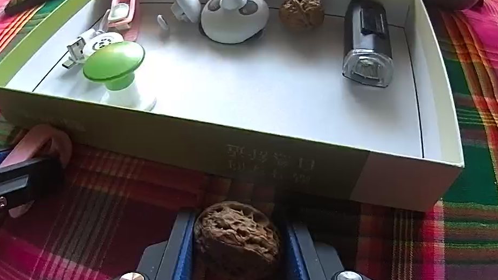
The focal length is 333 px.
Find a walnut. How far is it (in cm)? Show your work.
Position in the image: (236, 239)
Opposite edges: (195, 239), (280, 242)
Span in the image = sqrt((280 - 195)**2 + (242 - 239)**2) = 85 px
Physical span ~ 2.7 cm
Depth = focal length * physical span / span in the image = 333 * 2.7 / 85 = 10.6 cm
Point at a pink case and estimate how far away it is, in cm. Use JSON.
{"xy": [40, 145], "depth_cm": 13.8}
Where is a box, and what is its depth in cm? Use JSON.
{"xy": [293, 150], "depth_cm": 11.4}
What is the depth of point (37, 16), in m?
0.280
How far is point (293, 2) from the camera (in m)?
0.192
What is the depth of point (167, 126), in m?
0.124
